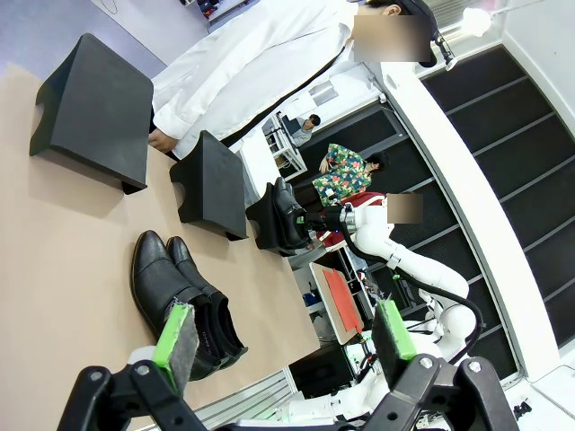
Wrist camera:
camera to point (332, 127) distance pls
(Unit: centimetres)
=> Somewhere near 550.4 centimetres.
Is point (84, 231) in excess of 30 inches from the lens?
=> no
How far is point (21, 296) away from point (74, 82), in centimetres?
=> Straight line: 32.9 centimetres.
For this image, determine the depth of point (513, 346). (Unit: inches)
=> 136.8 inches or so.
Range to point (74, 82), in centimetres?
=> Roughly 40.3 centimetres from the viewpoint.
